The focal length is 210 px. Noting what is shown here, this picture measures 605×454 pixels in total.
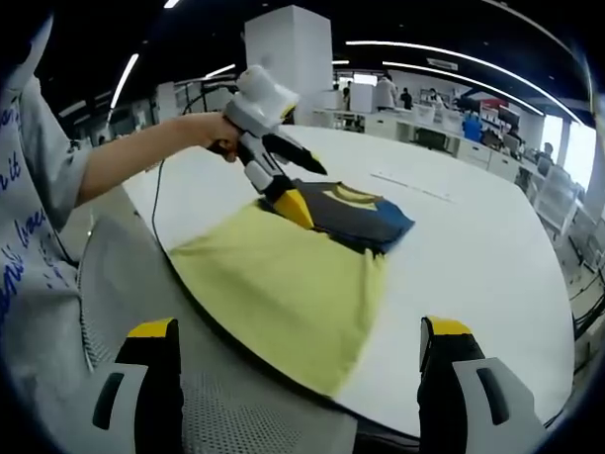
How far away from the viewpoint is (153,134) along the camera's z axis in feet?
0.702

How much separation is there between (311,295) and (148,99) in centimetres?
704.1

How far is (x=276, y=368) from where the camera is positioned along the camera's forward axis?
0.644ft

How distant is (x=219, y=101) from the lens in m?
5.087

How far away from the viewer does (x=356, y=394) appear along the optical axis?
0.168 meters

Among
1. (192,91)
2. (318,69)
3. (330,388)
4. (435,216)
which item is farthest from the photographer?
(192,91)

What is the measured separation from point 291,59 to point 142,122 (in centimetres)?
493.8

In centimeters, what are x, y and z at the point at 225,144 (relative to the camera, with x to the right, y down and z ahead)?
(-9.8, -10.5, 24.1)

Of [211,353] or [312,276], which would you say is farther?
[312,276]

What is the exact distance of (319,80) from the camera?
8.944 ft

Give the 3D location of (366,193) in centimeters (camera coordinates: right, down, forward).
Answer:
(16.4, -8.7, 51.8)

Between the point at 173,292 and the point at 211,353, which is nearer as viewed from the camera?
the point at 211,353

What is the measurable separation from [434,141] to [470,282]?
3.181 m

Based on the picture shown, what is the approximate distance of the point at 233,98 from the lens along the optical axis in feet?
0.671

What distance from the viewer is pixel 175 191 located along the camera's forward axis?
60.3cm

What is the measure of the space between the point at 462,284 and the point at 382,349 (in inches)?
7.57

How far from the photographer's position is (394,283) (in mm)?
290

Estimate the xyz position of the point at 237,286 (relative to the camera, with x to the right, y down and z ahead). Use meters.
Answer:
(-0.098, 0.089, 0.297)

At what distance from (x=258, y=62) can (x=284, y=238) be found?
345.7 centimetres

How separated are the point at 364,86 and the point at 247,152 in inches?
102.22

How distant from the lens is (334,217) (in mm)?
428

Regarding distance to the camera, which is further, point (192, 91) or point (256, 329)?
point (192, 91)

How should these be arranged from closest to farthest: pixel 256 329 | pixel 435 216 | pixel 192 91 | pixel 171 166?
pixel 256 329
pixel 435 216
pixel 171 166
pixel 192 91
